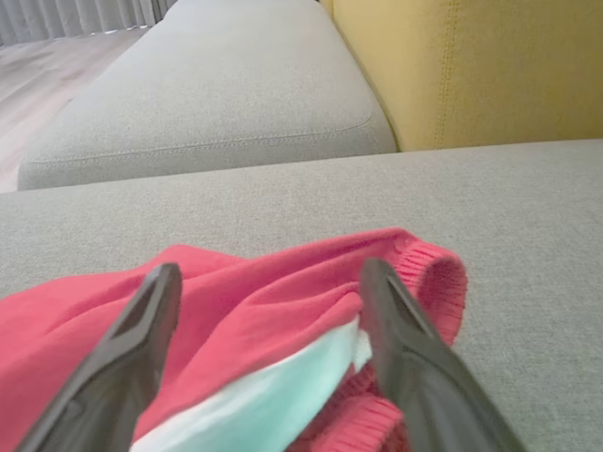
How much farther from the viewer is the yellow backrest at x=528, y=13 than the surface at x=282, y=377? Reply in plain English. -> The offset in depth of the yellow backrest at x=528, y=13 relative to the surface at x=282, y=377 is 33.1cm.
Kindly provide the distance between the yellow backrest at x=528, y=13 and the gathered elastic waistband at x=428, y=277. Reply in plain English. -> The yellow backrest at x=528, y=13 and the gathered elastic waistband at x=428, y=277 sit about 42.2cm from each other.
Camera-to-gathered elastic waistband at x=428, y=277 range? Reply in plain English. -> Looking through the camera, the gathered elastic waistband at x=428, y=277 is about 18.7cm away.
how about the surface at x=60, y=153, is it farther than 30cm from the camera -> yep
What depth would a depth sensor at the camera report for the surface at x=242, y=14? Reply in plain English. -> Seen from the camera, the surface at x=242, y=14 lies at a depth of 122.8cm.
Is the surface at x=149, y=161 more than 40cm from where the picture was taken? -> yep
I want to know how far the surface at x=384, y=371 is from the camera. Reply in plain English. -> Relative to the camera, the surface at x=384, y=371 sits at a depth of 8.8cm.
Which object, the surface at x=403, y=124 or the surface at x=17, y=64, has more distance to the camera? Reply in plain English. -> Between the surface at x=17, y=64 and the surface at x=403, y=124, the one that lies farther from the camera is the surface at x=17, y=64.
